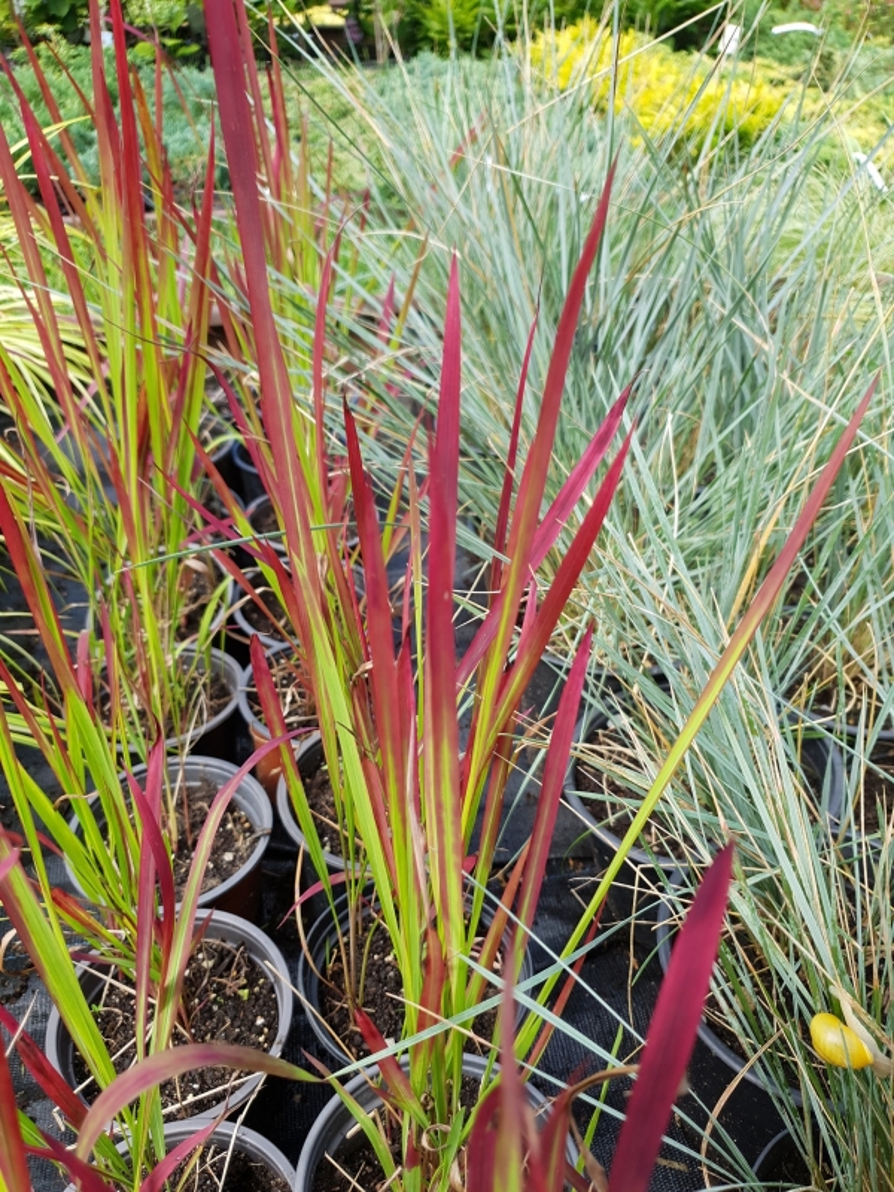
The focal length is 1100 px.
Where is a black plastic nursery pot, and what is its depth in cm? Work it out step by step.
Pixel: (212, 930)
Edge pixels: (51, 1061), (286, 978)
Apparent span = √((286 - 51)² + (1061 - 978)²) = 249 px
True span ≈ 16.5 cm
Depth = focal length × true span / apparent span = 1100 × 16.5 / 249 = 72.9 cm
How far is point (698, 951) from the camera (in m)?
0.337
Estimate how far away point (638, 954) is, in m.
0.848
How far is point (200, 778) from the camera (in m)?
0.905
